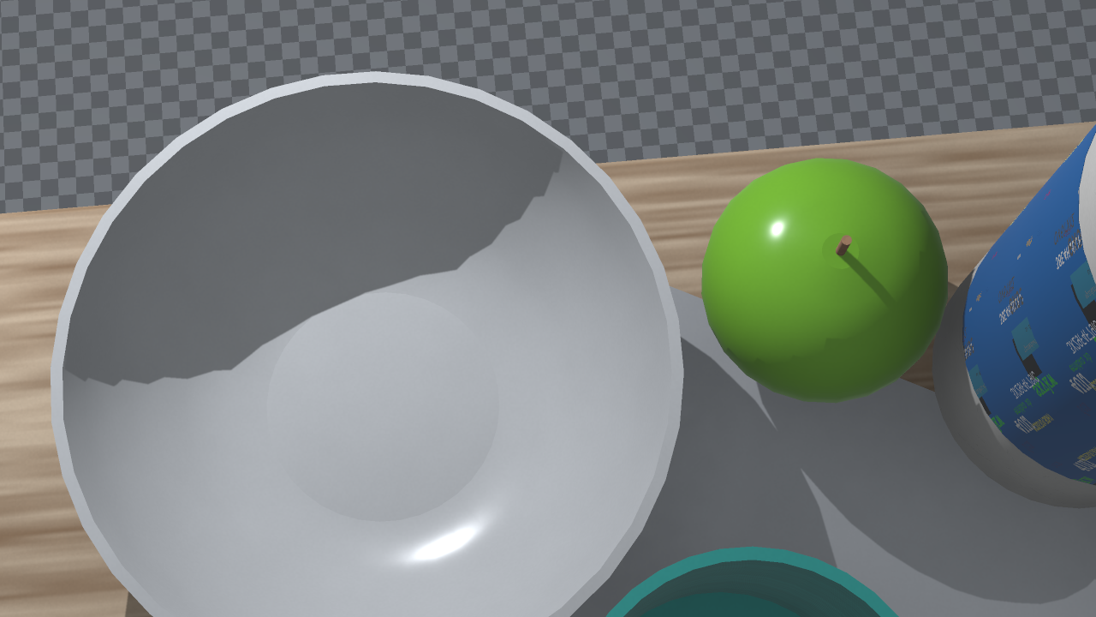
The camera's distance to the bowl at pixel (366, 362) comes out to 52 cm.
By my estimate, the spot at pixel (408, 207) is 52 cm from the camera.
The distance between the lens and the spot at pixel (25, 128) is 150 cm.
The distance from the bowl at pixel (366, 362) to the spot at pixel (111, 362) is 7 cm.
